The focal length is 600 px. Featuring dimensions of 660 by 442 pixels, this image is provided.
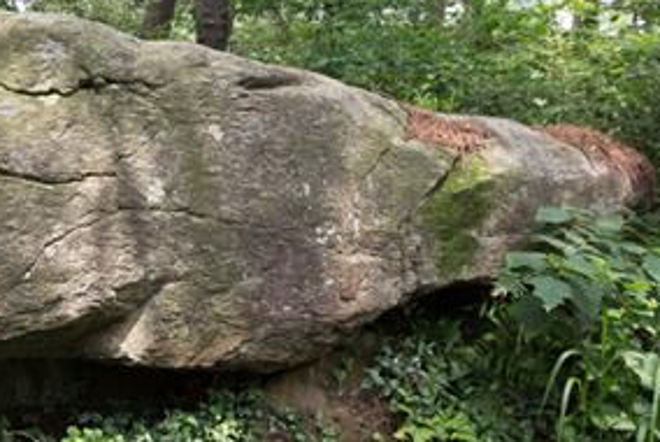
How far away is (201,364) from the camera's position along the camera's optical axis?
8.07ft

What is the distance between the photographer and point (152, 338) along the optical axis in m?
2.35

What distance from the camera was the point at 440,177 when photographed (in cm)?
310

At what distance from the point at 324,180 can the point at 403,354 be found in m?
0.98

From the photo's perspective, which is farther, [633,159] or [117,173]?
[633,159]

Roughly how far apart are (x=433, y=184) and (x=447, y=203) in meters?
0.11

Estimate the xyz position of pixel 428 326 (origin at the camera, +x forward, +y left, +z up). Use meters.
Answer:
(3.23, -0.46, -0.53)

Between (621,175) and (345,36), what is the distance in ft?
8.84

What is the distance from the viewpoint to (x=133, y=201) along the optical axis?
235 cm

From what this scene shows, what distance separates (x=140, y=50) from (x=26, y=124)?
2.17 feet

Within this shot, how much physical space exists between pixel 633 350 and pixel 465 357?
679 millimetres

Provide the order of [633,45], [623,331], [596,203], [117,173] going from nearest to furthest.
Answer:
[117,173], [623,331], [596,203], [633,45]

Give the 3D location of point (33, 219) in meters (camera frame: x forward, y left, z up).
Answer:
(2.11, 1.14, 0.00)

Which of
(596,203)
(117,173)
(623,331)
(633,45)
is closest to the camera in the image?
(117,173)

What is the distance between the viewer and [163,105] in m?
2.51

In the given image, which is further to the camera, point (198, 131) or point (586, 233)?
point (586, 233)

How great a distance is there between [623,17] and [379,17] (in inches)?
84.7

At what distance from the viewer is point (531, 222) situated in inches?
130

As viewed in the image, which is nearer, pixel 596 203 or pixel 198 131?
pixel 198 131

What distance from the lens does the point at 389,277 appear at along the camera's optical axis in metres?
2.88

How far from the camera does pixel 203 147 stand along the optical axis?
8.23 ft

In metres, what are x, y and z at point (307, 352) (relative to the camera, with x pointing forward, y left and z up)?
(2.75, 0.13, -0.59)

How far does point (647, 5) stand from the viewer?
15.9 feet
